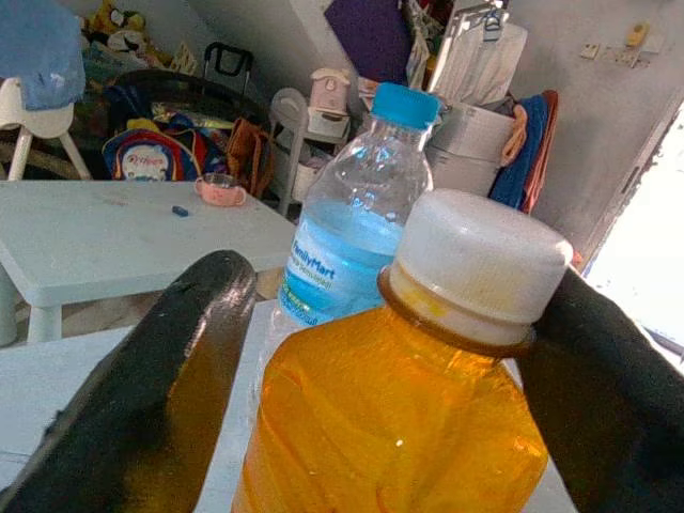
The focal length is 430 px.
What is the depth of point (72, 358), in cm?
27.4
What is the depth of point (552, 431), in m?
0.079
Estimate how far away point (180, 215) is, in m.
1.138
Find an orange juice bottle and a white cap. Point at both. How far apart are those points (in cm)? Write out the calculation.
Orange juice bottle: pixel (392, 410), depth ≈ 7.6 cm
White cap: pixel (487, 259), depth ≈ 6.8 cm
Gap across the image ≈ 3.0 cm
Depth gap = 7.6 − 6.8 = 0.8 cm
Distance = √(gap across the image² + depth gap²) = √(3.0² + 0.8²) = 3.1 cm
